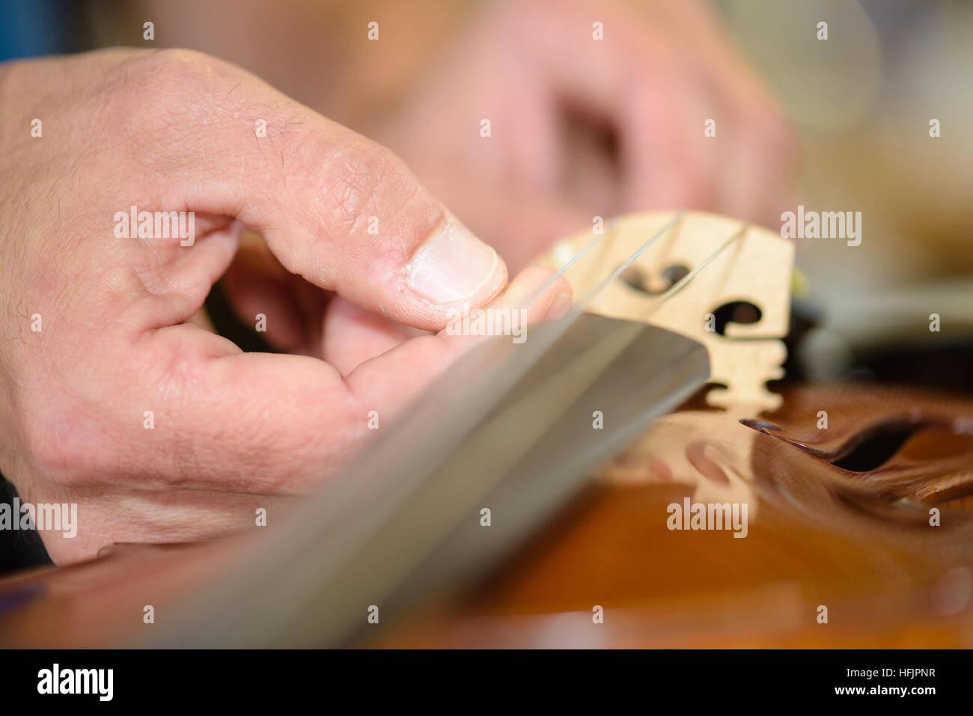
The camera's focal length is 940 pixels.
Operator: what length is the violin bridge
(Unit: cm) Round it.
Robot: Roughly 4 cm
